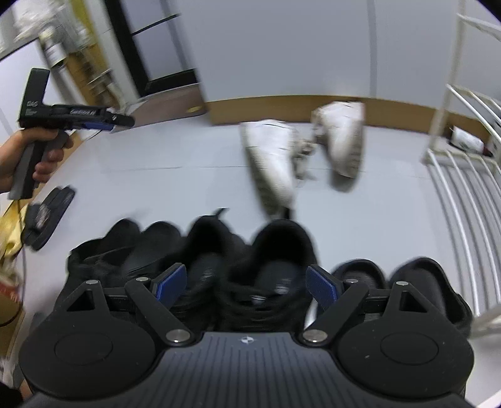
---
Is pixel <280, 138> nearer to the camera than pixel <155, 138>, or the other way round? pixel <280, 138>
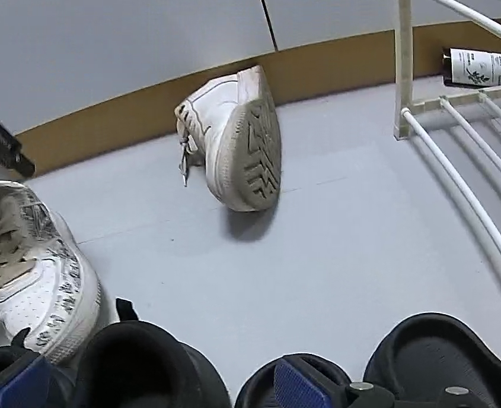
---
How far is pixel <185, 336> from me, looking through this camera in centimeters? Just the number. 39.2
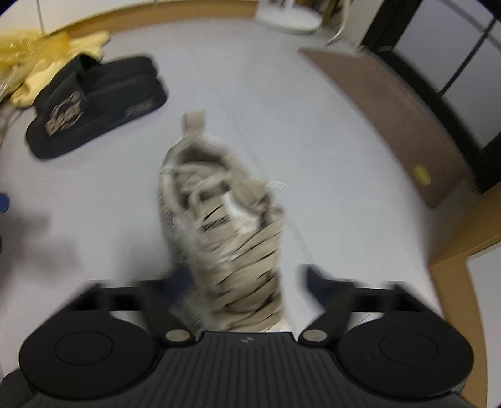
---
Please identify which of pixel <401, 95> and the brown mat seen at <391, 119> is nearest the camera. brown mat seen at <391, 119>
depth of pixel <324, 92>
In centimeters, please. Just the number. 48.6
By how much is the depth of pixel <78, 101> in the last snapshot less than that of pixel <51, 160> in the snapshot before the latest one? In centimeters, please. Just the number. 43.0
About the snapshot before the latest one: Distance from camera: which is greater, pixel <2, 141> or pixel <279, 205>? pixel <279, 205>
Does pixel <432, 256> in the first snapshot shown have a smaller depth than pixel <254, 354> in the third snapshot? no
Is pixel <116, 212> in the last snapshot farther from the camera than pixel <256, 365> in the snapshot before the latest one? no
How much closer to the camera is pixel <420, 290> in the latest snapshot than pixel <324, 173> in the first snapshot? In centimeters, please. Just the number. 16.2
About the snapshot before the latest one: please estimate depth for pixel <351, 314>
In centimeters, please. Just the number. 37.7
